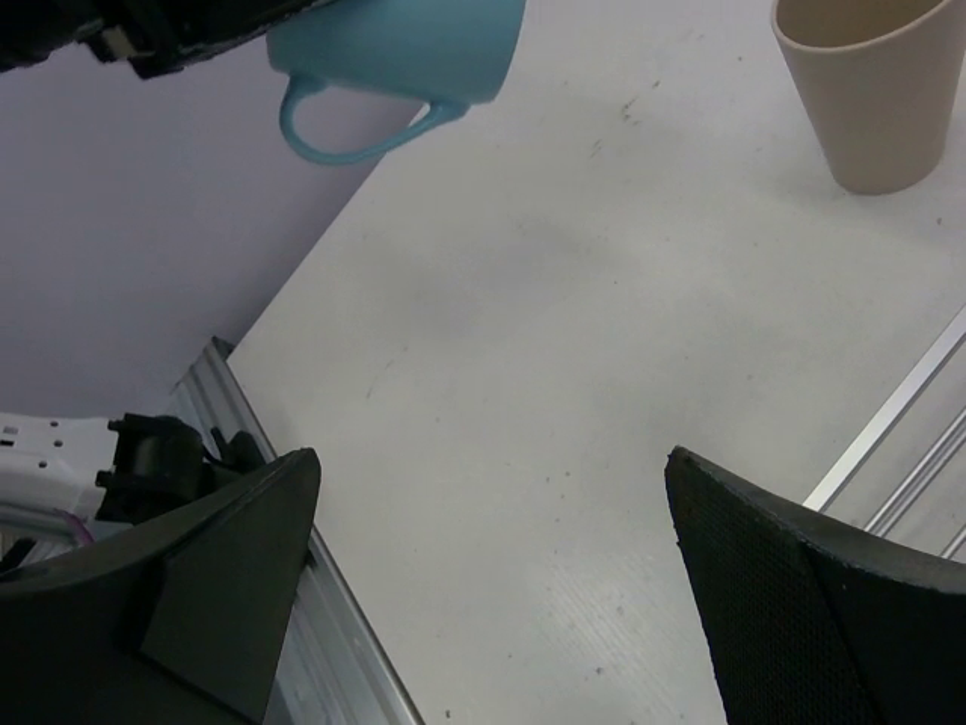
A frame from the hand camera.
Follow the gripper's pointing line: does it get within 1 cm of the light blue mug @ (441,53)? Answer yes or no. No
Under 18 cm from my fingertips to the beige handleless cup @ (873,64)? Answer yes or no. No
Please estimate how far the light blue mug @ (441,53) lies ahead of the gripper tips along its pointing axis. 0.181 m
